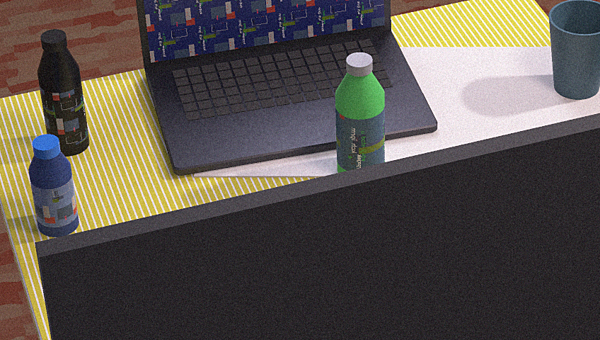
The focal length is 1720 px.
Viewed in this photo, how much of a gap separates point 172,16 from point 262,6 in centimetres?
11.7

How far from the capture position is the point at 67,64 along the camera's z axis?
2.029m

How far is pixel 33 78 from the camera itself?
368.8 centimetres

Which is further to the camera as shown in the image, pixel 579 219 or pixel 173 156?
pixel 173 156

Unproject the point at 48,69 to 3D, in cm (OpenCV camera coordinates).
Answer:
(-29.7, -11.8, 202.6)

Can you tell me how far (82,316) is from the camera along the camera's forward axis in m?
1.474

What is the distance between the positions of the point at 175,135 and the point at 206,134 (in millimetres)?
38

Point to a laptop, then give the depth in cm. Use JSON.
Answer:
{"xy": [267, 76], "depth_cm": 218.9}

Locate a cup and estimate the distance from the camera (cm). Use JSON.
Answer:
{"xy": [575, 48], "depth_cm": 209.2}

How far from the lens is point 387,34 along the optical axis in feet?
7.406

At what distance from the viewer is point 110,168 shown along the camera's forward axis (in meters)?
2.077

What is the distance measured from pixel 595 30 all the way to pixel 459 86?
0.602 ft

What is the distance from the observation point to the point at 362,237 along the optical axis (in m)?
1.522

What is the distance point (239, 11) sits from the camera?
2.201m

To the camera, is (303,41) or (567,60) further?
(303,41)

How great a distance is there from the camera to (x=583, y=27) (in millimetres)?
2154

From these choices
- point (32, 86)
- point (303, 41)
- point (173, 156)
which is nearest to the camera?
point (173, 156)

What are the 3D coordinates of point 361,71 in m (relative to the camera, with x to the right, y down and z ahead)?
(0.069, -0.111, 1.951)

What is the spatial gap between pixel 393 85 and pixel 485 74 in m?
0.125
